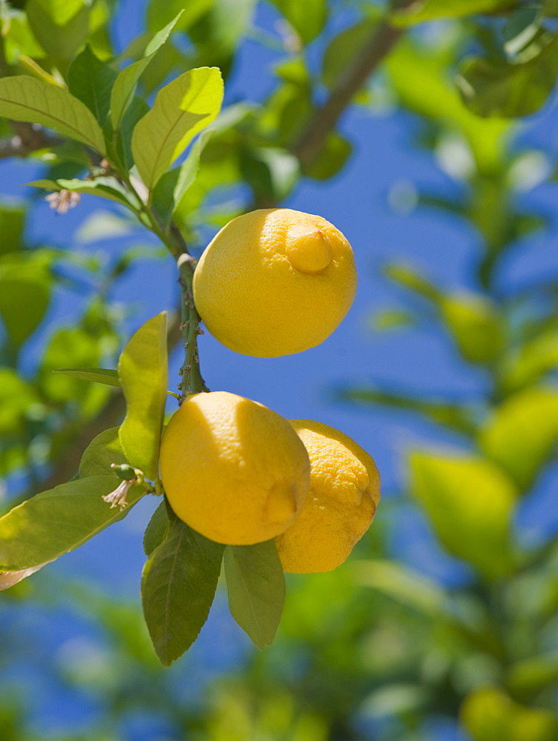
The estimated width of the yellow lemon at (275,282) is 6 cm.
The distance separating the green leaf at (144,395) and the lemon nub tip at (310,252) is roughly 10 cm.
The camera sees the green stem at a depth of 51 cm.
